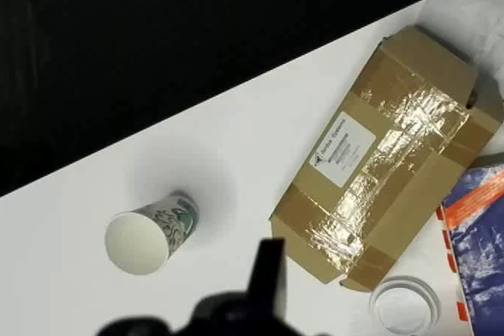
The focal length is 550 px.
Operator: How far should the jaws open to grab the paper cup @ column 150, row 229?
Options: 7.2 centimeters | 3.5 centimeters | 14.8 centimeters | 30.6 centimeters
Robot: 7.2 centimeters
Operator: Roughly how long would you say the paper cup @ column 150, row 229 is?
Options: 12.2 centimeters | 3.1 centimeters | 6.2 centimeters | 1.6 centimeters
Robot: 12.2 centimeters
Operator: Compute the depth of the paper cup @ column 150, row 229 in camera coordinates.
Options: 66.0 centimeters | 128.5 centimeters
Robot: 66.0 centimeters
